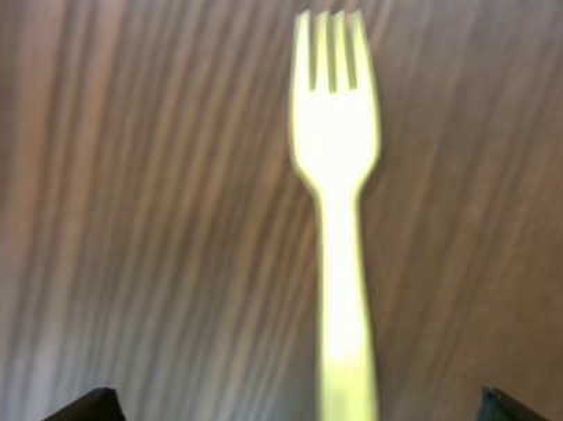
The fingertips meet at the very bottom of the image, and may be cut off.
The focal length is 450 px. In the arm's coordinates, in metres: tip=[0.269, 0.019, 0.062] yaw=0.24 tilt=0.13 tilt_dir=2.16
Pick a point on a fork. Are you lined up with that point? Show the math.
Fork: pixel (335, 134)
Spot straight below the gripper: (309, 277)
Gap right in the image ≈ 0.008 m
Gap up in the image ≈ 0.053 m
Image right, in the arm's axes = (cos(yaw), sin(yaw)) = (cos(0.24), sin(0.24)) = (0.971, 0.238)
Image up, in the arm's axes = (-sin(yaw), cos(yaw)) = (-0.238, 0.971)
Move = gap right · image right + gap up · image up = 0.008 · (0.971, 0.238) + 0.053 · (-0.238, 0.971) = (-0.005, 0.053) m
Goal = tip + move = (0.269, 0.019) + (-0.005, 0.053) = (0.264, 0.072) m
Distance to move = √((-0.005)² + 0.053²) = 0.053 m
Lined up (within 0.02 m)? 0.053 ≥ 0.02, so no
